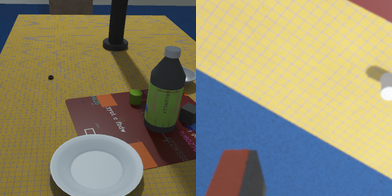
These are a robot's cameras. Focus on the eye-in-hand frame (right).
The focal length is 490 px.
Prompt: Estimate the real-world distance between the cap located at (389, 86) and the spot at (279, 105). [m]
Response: roughly 0.142 metres

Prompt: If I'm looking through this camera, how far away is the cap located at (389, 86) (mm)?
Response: I'd estimate 529 millimetres.

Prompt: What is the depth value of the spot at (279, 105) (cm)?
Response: About 60.0 centimetres from the camera.

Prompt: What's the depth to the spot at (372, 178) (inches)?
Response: About 74.5 inches.

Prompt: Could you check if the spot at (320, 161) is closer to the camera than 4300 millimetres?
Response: Yes.

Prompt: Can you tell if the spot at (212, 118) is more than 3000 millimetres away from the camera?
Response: No.

